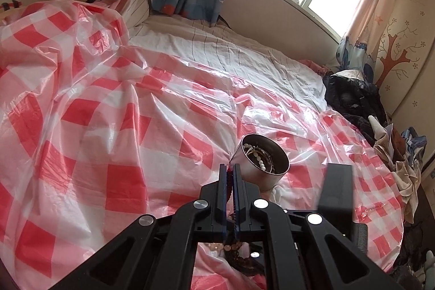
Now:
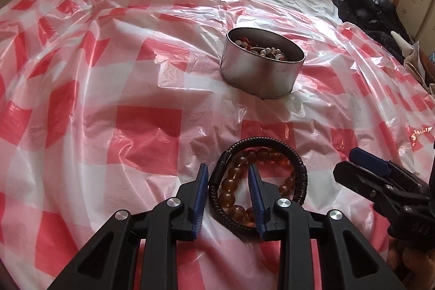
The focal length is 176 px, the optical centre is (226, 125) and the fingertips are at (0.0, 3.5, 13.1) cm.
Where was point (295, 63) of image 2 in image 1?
[282, 174]
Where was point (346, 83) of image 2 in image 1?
[314, 178]
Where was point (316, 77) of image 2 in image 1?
[293, 174]
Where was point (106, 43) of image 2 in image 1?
[147, 121]
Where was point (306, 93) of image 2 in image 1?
[284, 188]
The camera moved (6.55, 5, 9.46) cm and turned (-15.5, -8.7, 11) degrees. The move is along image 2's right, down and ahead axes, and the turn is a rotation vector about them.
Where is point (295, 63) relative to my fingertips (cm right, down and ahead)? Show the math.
In image 1: (282, 174)
Lens distortion: too large to triangulate
Depth ≈ 16.6 cm
Right of the camera ≈ 7.2 cm
Down from the camera ≈ -6.5 cm
From the fingertips = (right, down, depth) − fingertips = (7.2, -6.5, 16.6) − (0.0, 3.5, 13.1) = (7.2, -10.0, 3.5) cm
Between the fingers? no
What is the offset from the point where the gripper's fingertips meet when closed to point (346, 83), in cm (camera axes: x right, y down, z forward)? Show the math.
In image 1: (314, 178)
Lens distortion: too large to triangulate
Depth ≈ 22.5 cm
Right of the camera ≈ 18.9 cm
Down from the camera ≈ -6.7 cm
From the fingertips = (right, down, depth) − fingertips = (18.9, -6.7, 22.5) − (0.0, 3.5, 13.1) = (18.9, -10.2, 9.4) cm
Between the fingers? no
